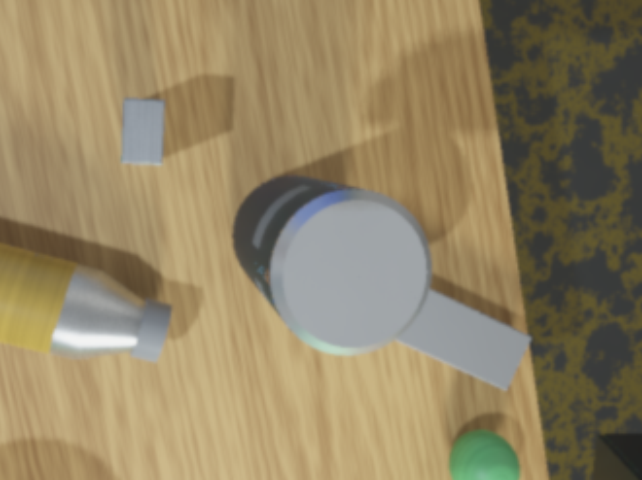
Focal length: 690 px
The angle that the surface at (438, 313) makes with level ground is 0°.
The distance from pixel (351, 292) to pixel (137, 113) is 11.8 cm.
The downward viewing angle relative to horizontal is 73°.
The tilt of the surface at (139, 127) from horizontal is 0°.
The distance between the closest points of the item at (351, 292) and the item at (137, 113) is 5.0 cm.
